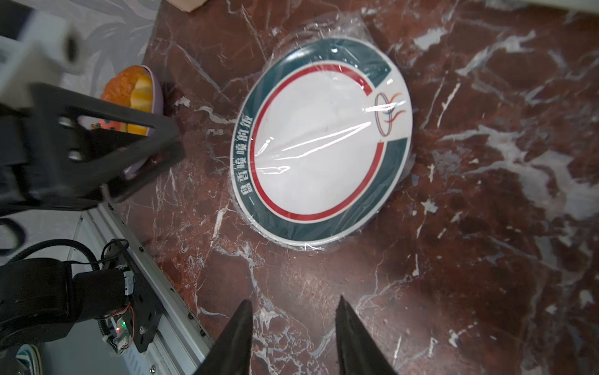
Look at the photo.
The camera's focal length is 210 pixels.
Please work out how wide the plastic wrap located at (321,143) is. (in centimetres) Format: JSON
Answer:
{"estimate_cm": 18.7}
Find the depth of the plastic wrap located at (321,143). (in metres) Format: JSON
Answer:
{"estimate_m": 0.203}
